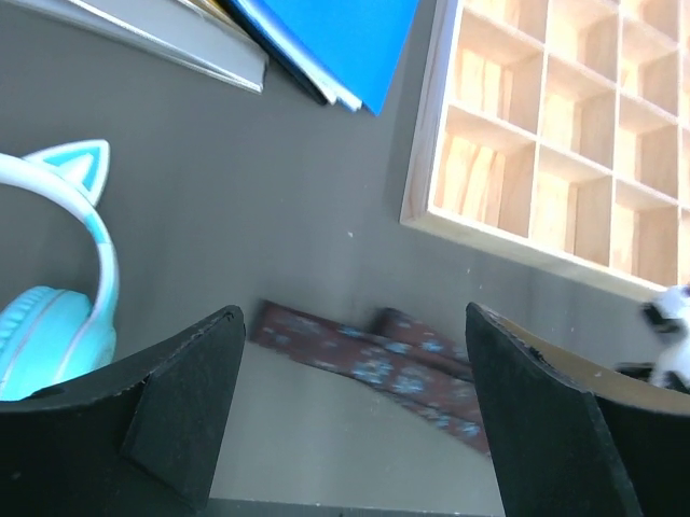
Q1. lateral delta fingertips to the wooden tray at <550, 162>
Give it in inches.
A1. right: 8.4

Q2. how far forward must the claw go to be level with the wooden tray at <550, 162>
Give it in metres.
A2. 0.293

